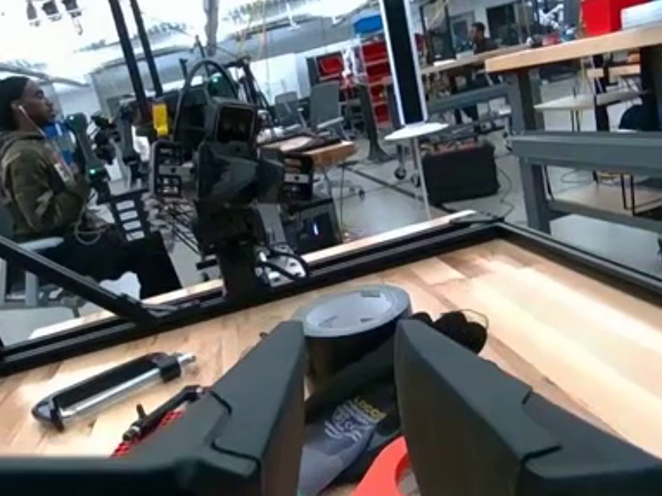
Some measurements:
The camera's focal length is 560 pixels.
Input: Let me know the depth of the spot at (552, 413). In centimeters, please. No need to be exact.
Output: 7 cm
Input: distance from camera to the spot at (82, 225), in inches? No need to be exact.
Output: 100 in
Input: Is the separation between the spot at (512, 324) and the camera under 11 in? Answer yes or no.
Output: no
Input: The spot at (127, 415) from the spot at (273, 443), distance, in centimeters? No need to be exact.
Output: 53 cm
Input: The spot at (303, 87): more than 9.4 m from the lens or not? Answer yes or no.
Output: no
